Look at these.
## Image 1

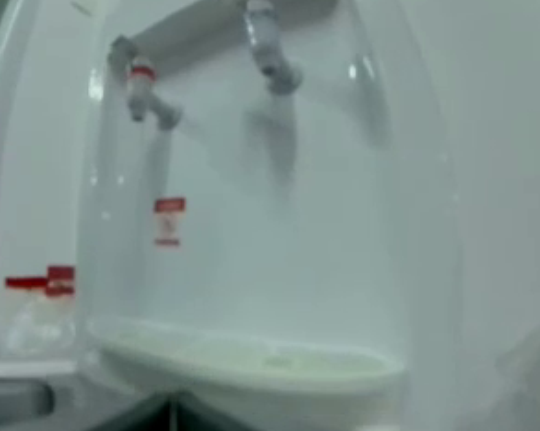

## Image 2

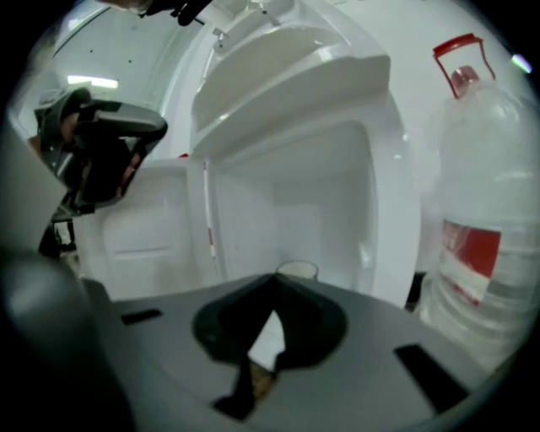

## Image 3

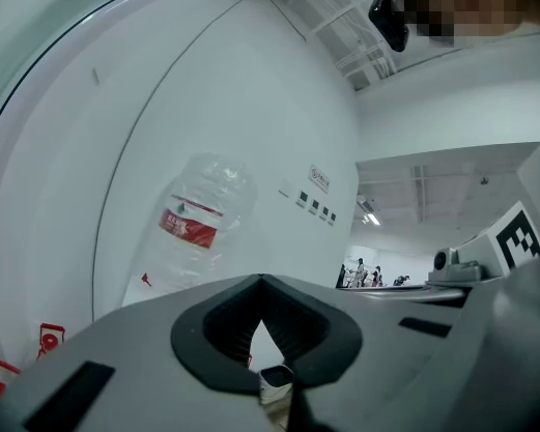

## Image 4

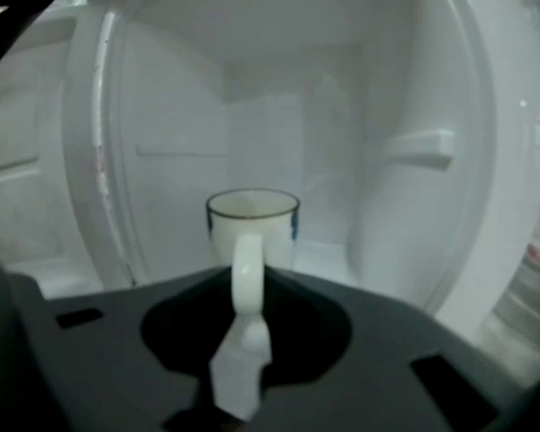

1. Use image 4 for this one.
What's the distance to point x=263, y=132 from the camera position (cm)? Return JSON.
{"value_cm": 20.6}
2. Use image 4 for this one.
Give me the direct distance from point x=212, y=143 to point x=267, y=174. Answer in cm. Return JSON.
{"value_cm": 9.6}
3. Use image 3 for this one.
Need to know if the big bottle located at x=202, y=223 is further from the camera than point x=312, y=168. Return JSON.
{"value": false}
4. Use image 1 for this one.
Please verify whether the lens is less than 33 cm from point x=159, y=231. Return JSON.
{"value": true}
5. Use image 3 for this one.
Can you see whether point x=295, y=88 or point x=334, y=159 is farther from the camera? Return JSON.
{"value": "point x=334, y=159"}
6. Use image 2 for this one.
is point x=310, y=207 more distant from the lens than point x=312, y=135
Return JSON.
{"value": true}
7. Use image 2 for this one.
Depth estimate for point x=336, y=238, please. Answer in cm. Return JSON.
{"value_cm": 26.7}
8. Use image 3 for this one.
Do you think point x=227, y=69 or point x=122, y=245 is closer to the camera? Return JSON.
{"value": "point x=122, y=245"}
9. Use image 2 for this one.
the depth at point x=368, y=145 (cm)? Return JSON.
{"value_cm": 8.9}
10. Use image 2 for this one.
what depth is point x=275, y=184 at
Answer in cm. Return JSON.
{"value_cm": 34.0}
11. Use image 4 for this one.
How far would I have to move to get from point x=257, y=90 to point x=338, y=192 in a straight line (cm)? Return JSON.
{"value_cm": 18.2}
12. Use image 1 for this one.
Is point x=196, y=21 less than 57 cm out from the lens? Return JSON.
{"value": true}
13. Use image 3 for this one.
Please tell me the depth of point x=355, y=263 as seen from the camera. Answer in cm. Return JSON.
{"value_cm": 550.4}
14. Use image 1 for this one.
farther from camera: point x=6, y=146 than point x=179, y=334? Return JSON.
{"value": true}
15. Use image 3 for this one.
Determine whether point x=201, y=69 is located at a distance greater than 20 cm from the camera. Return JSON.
{"value": true}
